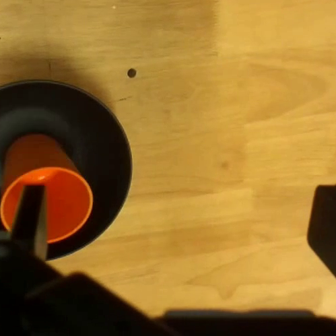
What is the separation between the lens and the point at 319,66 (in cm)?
56.1

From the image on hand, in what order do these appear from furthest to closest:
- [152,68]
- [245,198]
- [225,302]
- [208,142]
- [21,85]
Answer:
[225,302] → [245,198] → [208,142] → [152,68] → [21,85]

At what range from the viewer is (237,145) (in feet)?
1.849

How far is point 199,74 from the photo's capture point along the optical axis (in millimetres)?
517

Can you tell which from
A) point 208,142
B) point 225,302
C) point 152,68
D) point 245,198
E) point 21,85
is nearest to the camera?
point 21,85

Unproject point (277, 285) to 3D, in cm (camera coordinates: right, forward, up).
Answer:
(13.4, 66.0, -14.8)

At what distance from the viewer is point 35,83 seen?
0.416 m

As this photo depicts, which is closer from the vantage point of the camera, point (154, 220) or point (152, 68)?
point (152, 68)

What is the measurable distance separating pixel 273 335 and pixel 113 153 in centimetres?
37.8

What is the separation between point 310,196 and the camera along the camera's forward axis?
62.5 cm

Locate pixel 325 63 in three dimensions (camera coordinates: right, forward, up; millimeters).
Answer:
(166, 561, 113)

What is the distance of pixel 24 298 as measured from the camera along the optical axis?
9.4cm

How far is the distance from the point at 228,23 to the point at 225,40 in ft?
0.057

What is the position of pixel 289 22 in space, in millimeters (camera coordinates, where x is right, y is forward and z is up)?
(122, 529, 150)

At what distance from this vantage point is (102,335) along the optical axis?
0.082 meters

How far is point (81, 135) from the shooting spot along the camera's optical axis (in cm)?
47.6

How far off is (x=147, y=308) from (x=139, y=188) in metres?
0.161

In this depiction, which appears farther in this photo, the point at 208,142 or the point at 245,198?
the point at 245,198

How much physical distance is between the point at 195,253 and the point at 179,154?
5.12 inches

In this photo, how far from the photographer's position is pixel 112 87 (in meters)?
0.491

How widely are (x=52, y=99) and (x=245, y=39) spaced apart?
210mm

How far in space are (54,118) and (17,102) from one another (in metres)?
0.041

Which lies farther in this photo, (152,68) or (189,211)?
(189,211)
